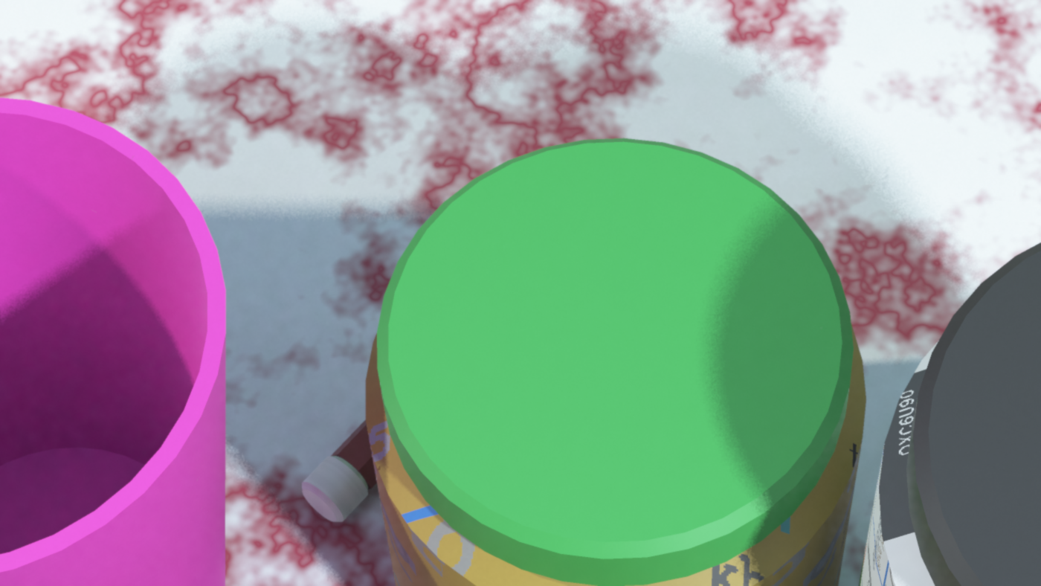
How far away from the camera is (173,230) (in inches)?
18.62

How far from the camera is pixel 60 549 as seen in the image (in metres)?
0.44

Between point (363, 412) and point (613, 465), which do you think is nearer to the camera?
point (613, 465)

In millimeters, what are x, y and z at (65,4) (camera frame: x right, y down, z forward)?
(-99, -63, 616)

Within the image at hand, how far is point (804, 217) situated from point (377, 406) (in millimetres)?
140

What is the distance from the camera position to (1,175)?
49.0 cm

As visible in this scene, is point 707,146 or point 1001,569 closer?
point 1001,569

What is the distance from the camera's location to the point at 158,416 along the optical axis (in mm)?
536

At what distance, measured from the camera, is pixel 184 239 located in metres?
0.47

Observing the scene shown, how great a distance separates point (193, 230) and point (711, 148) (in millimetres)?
161

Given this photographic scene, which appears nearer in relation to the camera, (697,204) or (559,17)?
(697,204)

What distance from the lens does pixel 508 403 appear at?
456mm

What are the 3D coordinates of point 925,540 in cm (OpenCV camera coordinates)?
(5.8, 3.5, 40.2)

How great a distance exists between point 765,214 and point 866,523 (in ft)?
0.33

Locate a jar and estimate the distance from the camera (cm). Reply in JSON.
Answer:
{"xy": [616, 381], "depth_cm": 45.7}

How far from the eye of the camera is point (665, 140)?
0.59m

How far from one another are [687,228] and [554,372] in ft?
0.11

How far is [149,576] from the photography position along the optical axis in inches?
18.65
